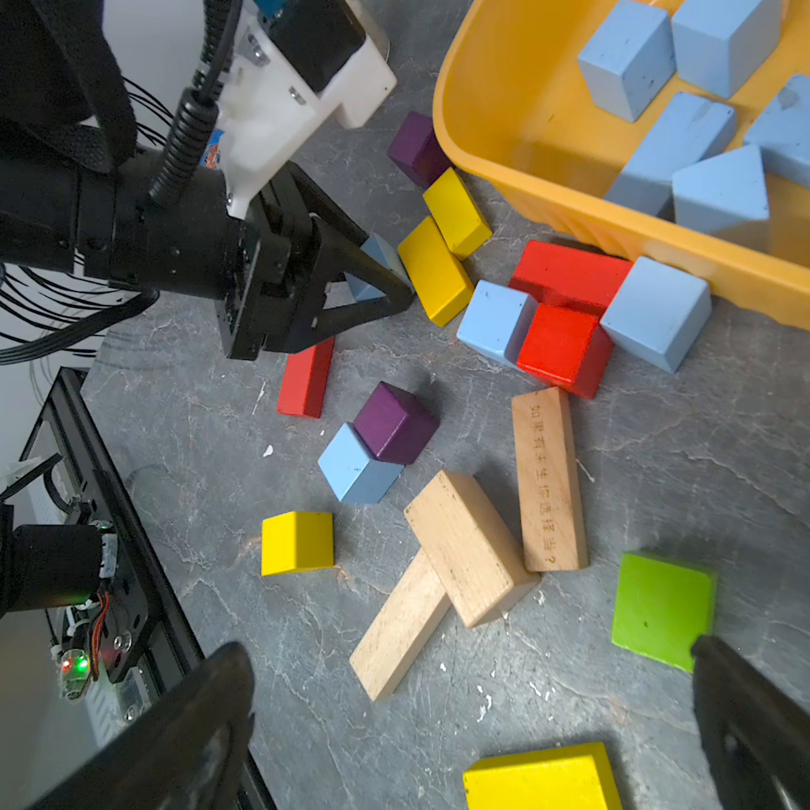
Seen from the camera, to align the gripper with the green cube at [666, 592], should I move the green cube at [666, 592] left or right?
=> left
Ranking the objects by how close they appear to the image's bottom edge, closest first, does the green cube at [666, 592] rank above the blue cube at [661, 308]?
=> yes
